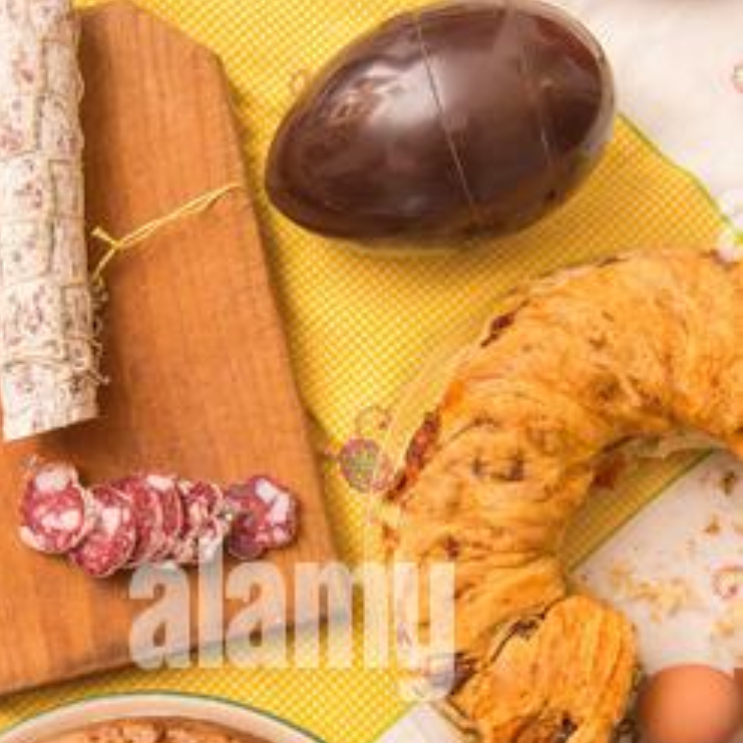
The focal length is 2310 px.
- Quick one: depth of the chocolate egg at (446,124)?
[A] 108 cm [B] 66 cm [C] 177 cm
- A
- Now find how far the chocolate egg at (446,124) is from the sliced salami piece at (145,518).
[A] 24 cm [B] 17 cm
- A
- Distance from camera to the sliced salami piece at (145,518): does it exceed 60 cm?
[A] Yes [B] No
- A
